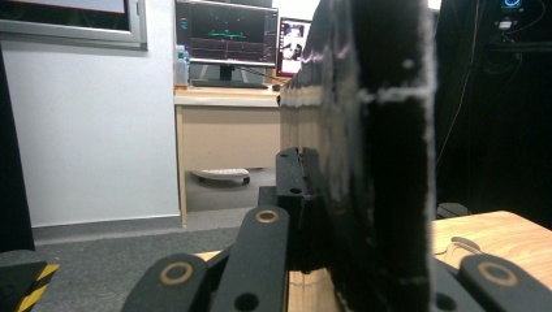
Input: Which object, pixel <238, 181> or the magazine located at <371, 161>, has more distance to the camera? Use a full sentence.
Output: Seen from the camera, of pixel <238, 181> and the magazine located at <371, 161> the further one is pixel <238, 181>.
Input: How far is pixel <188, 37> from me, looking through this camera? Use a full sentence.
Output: The depth of pixel <188, 37> is 5.4 feet.
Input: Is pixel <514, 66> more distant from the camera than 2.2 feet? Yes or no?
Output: yes
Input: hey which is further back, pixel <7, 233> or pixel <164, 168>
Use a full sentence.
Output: Of pixel <7, 233> and pixel <164, 168>, the one with the larger depth is pixel <164, 168>.
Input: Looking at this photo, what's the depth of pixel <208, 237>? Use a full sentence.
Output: In this image, the depth of pixel <208, 237> is roughly 4.9 feet.
